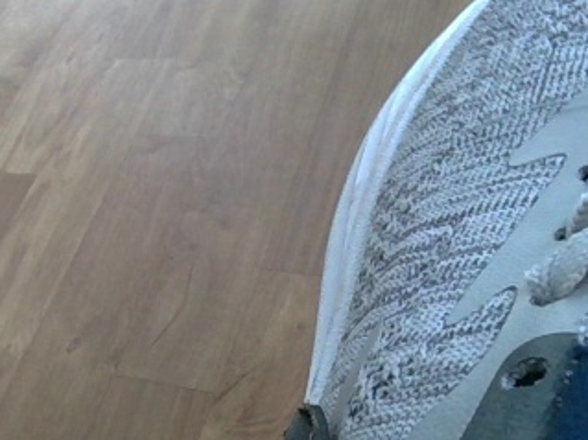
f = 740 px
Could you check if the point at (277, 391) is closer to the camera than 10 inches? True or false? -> False.
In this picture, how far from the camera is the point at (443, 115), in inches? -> Around 5.4 inches.
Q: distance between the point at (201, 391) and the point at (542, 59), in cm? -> Around 55.3 centimeters.
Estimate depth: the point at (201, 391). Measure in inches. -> Around 25.1 inches.
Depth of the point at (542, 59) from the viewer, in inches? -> Around 5.1 inches.
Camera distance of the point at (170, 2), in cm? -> Around 99.7 centimeters.
